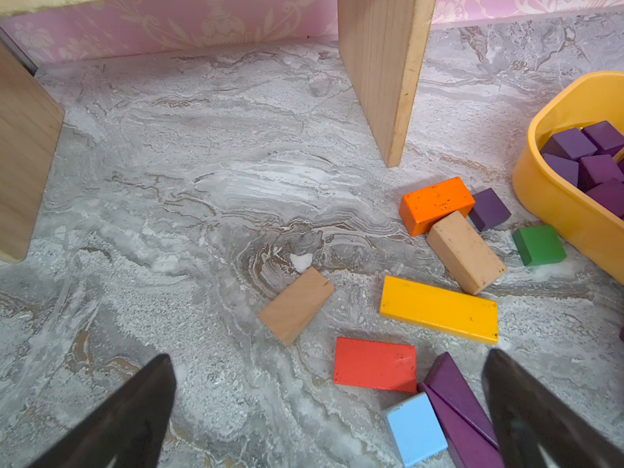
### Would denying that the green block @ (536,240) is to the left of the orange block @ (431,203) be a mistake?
No

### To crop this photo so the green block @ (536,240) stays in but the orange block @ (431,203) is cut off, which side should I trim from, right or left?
Left

